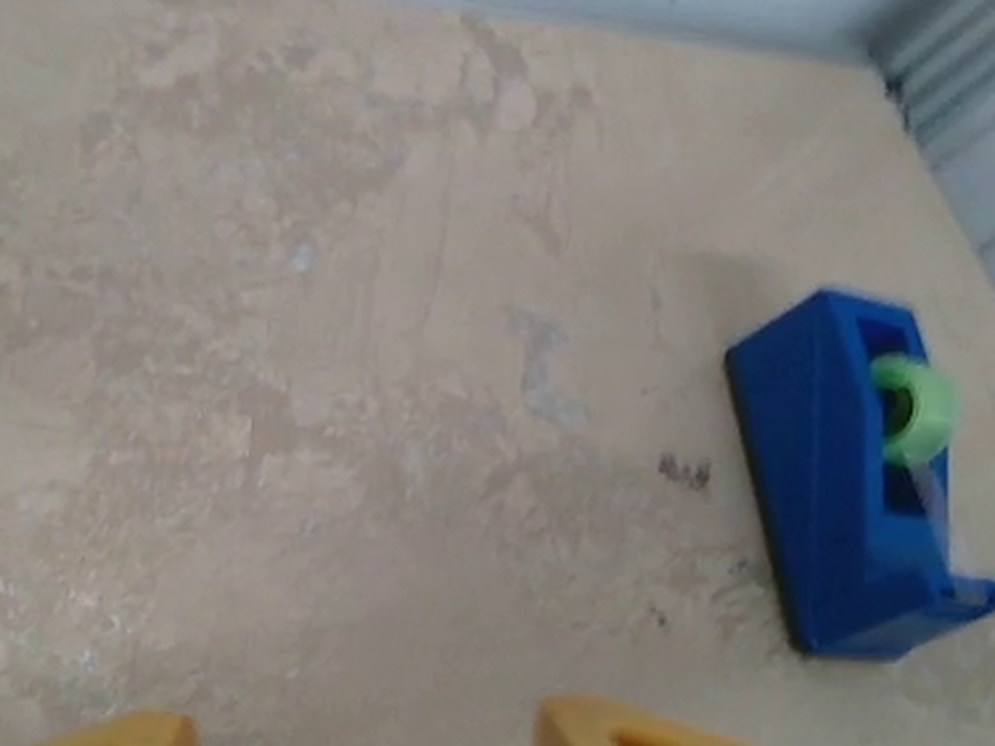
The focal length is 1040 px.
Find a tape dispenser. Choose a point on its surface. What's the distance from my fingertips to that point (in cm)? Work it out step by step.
Where the fingertips would meet: at (358, 745), depth ≈ 9.4 cm
Tape dispenser: at (850, 482), depth ≈ 43.2 cm
Ahead = object depth - fingertip depth = 43.2 - 9.4 = 33.8 cm
Right of the fingertips ≈ 21.0 cm
Down from the fingertips ≈ 1.4 cm
Distance = √(ahead² + right² + down²) = √(33.8² + 21.0² + 1.4²) = 39.8 cm
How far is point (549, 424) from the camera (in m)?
0.444
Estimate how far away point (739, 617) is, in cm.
43.8
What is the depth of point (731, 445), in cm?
48.4
